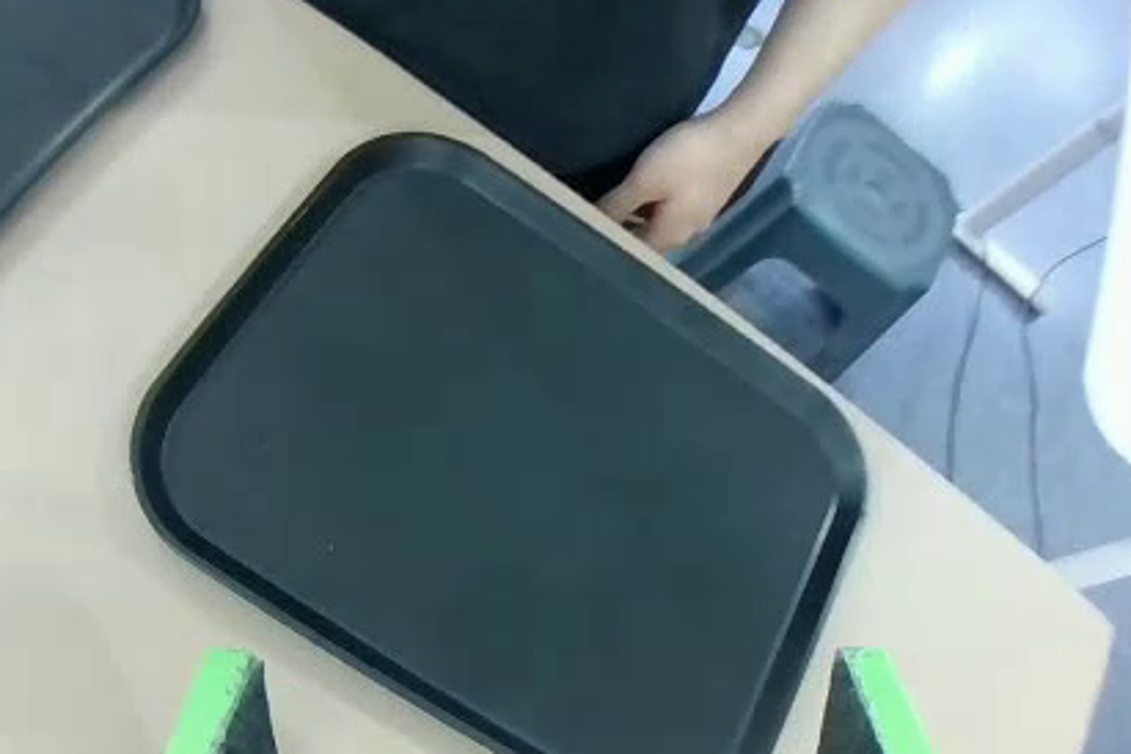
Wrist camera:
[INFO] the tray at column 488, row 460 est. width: 34.5 centimeters.
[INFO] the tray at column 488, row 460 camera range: 48.5 centimeters.
